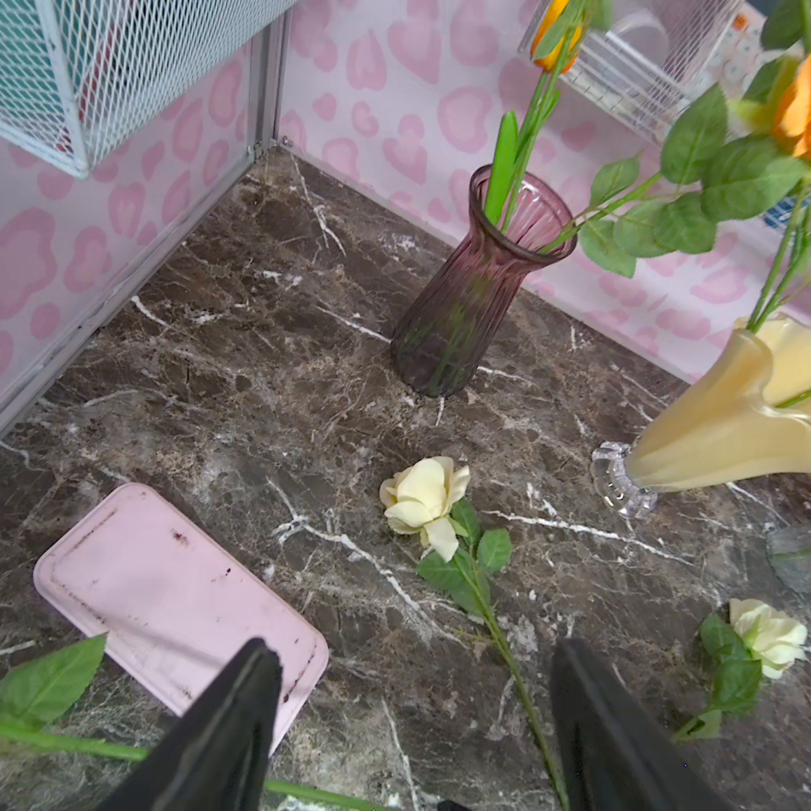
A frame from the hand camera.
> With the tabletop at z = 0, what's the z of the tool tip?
approximately 0.313 meters
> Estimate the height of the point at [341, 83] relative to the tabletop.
approximately 0.090 meters
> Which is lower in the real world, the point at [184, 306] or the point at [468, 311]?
the point at [184, 306]
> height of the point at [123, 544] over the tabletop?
approximately 0.031 meters
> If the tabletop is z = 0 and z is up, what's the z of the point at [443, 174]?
approximately 0.058 meters
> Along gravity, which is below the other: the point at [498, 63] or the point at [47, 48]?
the point at [498, 63]
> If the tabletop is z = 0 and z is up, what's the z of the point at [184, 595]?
approximately 0.031 meters
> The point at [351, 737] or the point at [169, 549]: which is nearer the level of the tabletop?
the point at [351, 737]
